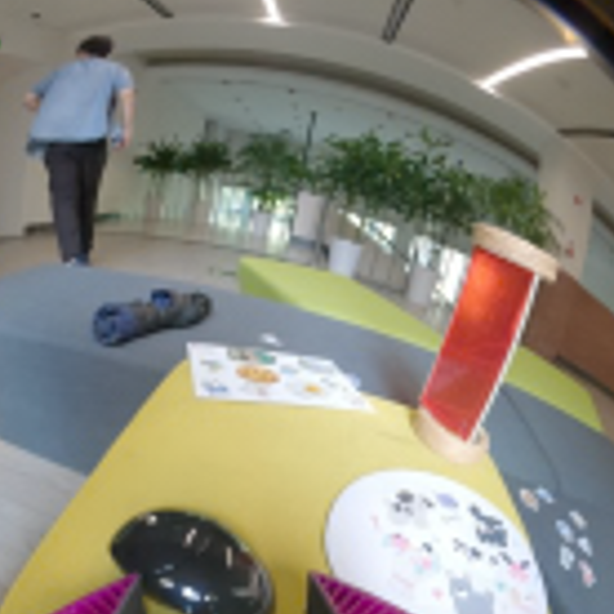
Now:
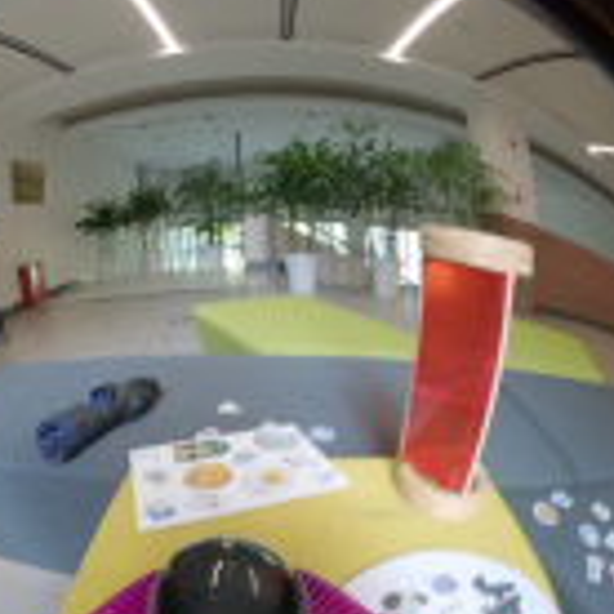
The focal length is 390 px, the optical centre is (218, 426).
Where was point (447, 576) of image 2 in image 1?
[449, 495]
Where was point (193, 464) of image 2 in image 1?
[244, 364]
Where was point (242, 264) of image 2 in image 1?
[287, 236]
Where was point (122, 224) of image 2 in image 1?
[179, 170]
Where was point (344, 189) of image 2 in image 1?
[405, 192]
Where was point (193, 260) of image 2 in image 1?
[239, 220]
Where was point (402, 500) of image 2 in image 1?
[416, 435]
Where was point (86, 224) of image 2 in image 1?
[144, 162]
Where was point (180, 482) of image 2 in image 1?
[233, 372]
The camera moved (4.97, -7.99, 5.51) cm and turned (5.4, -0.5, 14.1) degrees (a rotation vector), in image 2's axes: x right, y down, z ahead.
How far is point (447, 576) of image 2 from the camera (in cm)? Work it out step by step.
In image 1: (449, 495)
Lens distortion: too large to triangulate
Depth ≈ 25.3 cm
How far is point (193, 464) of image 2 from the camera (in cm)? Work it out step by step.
In image 1: (244, 364)
Lens distortion: small
Without the rotation = (244, 364) rotated by (-5.4, 0.5, -14.1) degrees = (236, 396)
Disparity in y = 396 − 464 = -68 px
Pixels from centre = 396 − 426 = -30 px
Depth = (focal length × move down − pixels from centre × move ahead) ÷ disparity = (390 × (-7.99) − (-30) × 5.51) ÷ (-68) = (-3116.1 − (-165.3)) ÷ (-68) = -2950.8 ÷ (-68) = 43.4 cm
